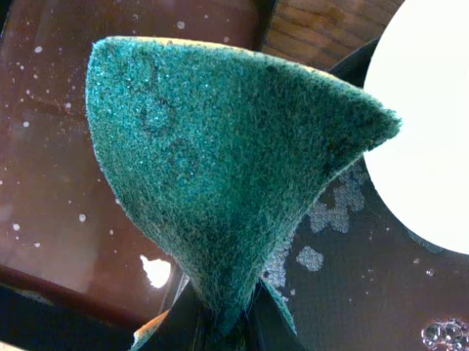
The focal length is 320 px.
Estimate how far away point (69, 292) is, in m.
0.231
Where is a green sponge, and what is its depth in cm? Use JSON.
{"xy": [230, 128], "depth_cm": 6.4}
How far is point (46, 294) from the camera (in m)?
0.232
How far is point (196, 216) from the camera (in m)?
0.069
